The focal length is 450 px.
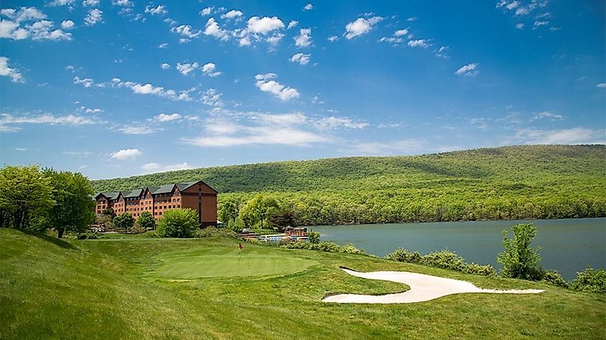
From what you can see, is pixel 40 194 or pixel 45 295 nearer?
pixel 45 295

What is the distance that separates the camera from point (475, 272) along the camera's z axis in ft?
115

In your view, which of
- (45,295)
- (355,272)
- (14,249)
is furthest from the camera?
(355,272)

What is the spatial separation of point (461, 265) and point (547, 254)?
20.9 meters

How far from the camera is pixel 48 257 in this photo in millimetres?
20781

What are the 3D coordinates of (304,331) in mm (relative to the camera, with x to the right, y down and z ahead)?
(49, 5528, 15523)

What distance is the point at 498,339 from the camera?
16.5 metres

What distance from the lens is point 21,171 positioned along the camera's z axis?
3472 centimetres

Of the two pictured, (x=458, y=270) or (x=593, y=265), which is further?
(x=593, y=265)

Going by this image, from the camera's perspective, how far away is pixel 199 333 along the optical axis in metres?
12.3

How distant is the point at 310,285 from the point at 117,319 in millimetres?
16197

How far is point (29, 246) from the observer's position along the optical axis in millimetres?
22406

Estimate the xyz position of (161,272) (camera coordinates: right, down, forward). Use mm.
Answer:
(-9530, 6942, 30500)

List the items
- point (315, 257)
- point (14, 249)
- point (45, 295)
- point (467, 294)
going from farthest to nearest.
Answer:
point (315, 257), point (467, 294), point (14, 249), point (45, 295)

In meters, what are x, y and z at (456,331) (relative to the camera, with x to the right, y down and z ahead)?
(5.91, 6.23, 17.41)

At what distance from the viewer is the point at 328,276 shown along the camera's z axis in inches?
1144

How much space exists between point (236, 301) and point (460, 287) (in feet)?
46.8

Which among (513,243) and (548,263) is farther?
(548,263)

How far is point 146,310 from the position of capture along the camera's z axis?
43.2 feet

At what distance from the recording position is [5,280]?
40.5 ft

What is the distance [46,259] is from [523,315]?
2091cm

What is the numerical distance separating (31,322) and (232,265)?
23.7 m

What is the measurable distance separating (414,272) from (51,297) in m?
26.3
